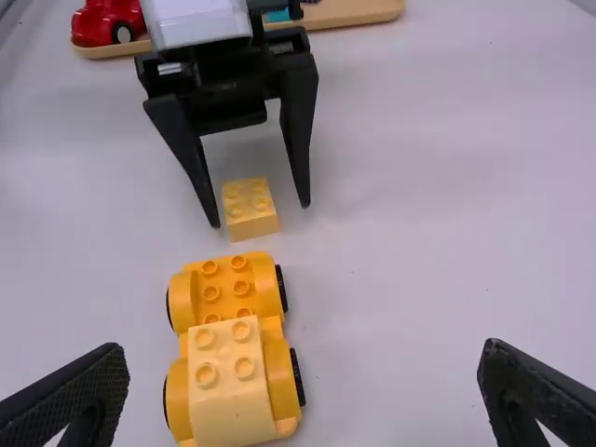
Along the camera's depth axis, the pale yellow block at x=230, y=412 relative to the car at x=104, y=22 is closer.
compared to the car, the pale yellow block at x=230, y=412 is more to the right in this shot.
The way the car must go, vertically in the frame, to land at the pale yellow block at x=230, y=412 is down.
